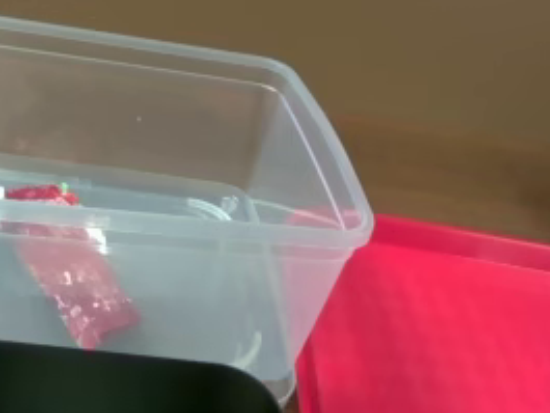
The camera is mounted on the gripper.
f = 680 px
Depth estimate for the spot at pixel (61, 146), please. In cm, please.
41.6 centimetres
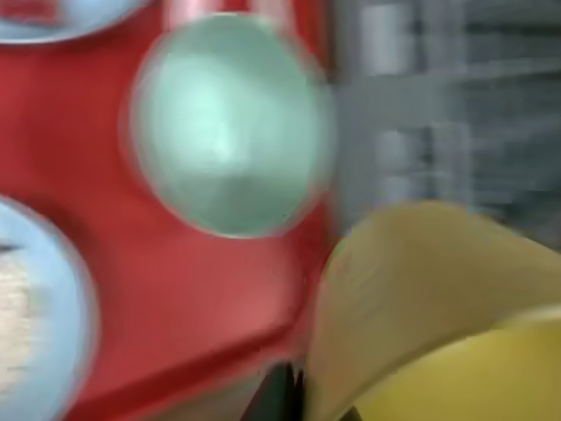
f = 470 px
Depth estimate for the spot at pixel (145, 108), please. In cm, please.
26.4 centimetres
